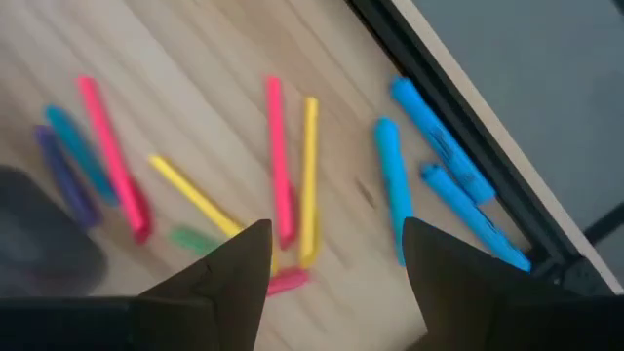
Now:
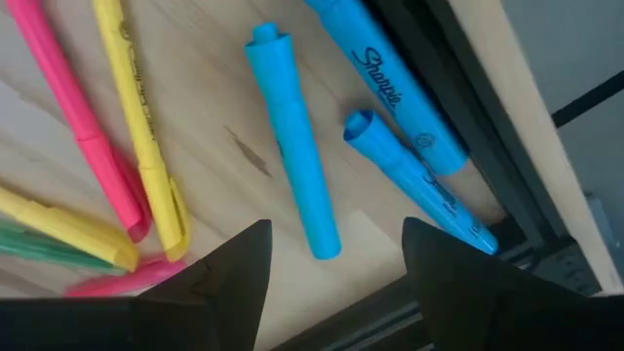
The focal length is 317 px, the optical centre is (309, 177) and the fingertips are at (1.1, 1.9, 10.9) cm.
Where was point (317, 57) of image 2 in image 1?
[407, 137]
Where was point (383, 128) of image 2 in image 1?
[444, 173]
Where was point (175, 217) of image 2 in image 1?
[313, 234]
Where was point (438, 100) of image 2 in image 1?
[473, 155]
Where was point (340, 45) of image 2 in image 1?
[420, 129]
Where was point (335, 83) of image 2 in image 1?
[416, 151]
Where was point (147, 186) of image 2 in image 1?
[303, 215]
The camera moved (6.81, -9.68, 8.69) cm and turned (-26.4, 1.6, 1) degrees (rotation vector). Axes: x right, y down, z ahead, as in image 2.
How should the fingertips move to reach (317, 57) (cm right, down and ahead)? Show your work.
Match in image 1: (407, 137)
Lens distortion: small
Without the rotation = (407, 137) rotated by (26.4, -1.6, -1) degrees = (413, -34)
Parallax in x = 413 - 317 = 96 px
Pixels from centre = 413 - 309 = 104 px
Depth = (focal length × move right - pixels from centre × move ahead) / parallax = (317 × 6.81 - 104 × 8.69) / 96 = (2158.77 - 903.76) / 96 = 1255.01 / 96 = 13.1 cm
Right of the camera = (x - centre x) × depth / focal length = (317 - 309) × 13.1 / 317 = 0.3 cm
Down from the camera = (y - centre y) × depth / focal length = (57 - 177) × 13.1 / 317 = -5.0 cm
Offset = (right, down, depth) - fingertips = (0.3, -5.0, 13.1) - (1.1, 1.9, 10.9) = (-0.8, -6.9, 2.2) cm
Between the fingers? no
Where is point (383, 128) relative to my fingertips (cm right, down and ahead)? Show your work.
Match in image 1: (444, 173)
Lens distortion: small
Without the rotation = (444, 173) rotated by (26.4, -1.6, -1) degrees = (448, 13)
Parallax in y = 13 - 128 = -115 px
Pixels from centre = 13 - 177 = -164 px
Depth = (focal length × move down - pixels from centre × move ahead) / parallax = (317 × (-9.68) - (-164) × 8.69) / (-115) = (-3068.56 - (-1425.16)) / (-115) = -1643.4 / (-115) = 14.3 cm
Right of the camera = (x - centre x) × depth / focal length = (383 - 309) × 14.3 / 317 = 3.3 cm
Down from the camera = (y - centre y) × depth / focal length = (128 - 177) × 14.3 / 317 = -2.2 cm
Offset = (right, down, depth) - fingertips = (3.3, -2.2, 14.3) - (1.1, 1.9, 10.9) = (2.2, -4.1, 3.4) cm
Between the fingers? no
